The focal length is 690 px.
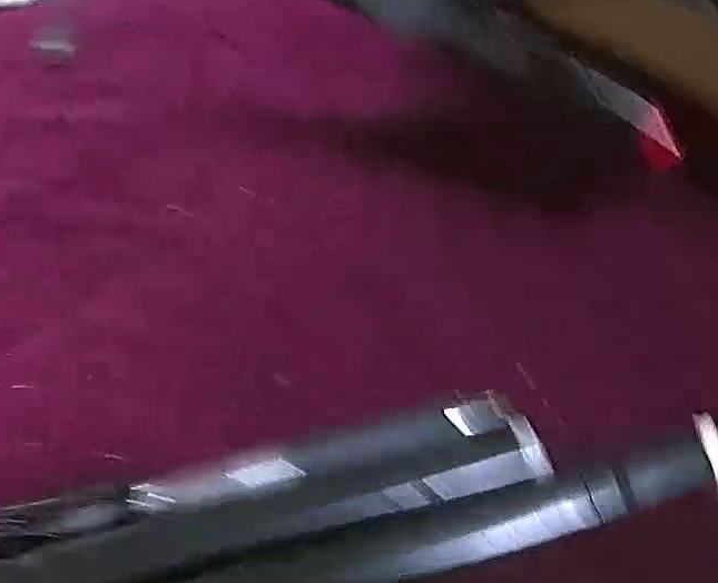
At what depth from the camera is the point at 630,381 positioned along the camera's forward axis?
0.175 metres

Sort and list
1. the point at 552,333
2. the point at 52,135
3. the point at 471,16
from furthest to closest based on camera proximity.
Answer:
the point at 52,135 > the point at 552,333 > the point at 471,16

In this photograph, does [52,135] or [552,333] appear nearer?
[552,333]

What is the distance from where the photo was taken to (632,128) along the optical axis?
167 mm

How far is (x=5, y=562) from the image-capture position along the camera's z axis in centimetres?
13.8

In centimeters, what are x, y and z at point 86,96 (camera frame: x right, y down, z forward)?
(-12.6, -9.9, 30.4)

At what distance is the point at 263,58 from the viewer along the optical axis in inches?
11.89

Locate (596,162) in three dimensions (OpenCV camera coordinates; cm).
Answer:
(8.4, -4.9, 23.4)

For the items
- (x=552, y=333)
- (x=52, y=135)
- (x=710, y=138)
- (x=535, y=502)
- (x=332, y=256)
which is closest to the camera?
(x=535, y=502)

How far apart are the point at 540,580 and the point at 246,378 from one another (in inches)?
3.72

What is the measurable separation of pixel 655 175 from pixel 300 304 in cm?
13.4

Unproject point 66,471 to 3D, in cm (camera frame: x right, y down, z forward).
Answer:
(-8.0, 4.7, 17.2)

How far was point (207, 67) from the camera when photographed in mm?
303

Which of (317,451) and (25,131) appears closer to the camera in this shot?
(317,451)

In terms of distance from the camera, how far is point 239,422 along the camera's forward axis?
0.581ft

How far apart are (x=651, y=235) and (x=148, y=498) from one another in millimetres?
170

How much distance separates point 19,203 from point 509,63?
0.194m

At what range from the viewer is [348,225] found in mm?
222

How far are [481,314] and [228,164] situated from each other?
0.113m

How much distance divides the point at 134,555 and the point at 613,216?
17.6cm

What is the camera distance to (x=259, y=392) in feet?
0.600

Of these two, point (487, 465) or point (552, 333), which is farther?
point (552, 333)

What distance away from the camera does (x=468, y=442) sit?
0.134 m
